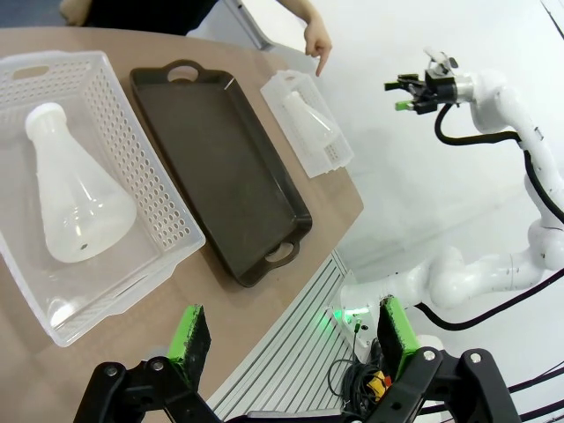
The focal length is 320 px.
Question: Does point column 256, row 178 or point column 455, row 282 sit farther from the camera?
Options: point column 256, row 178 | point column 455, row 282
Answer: point column 455, row 282

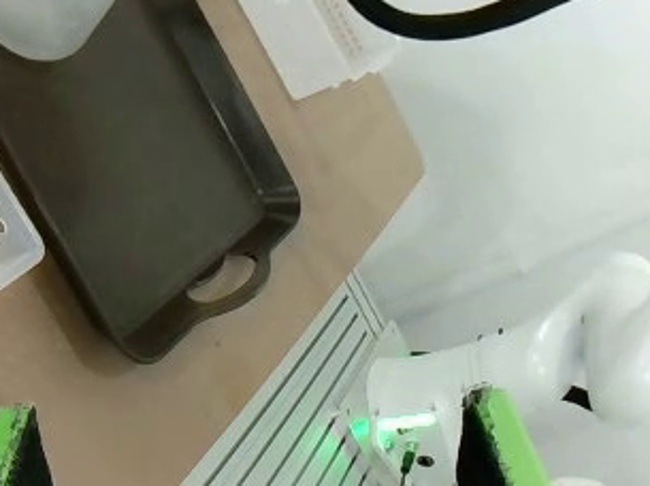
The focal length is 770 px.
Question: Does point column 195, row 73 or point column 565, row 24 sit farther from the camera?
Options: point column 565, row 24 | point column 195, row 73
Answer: point column 565, row 24

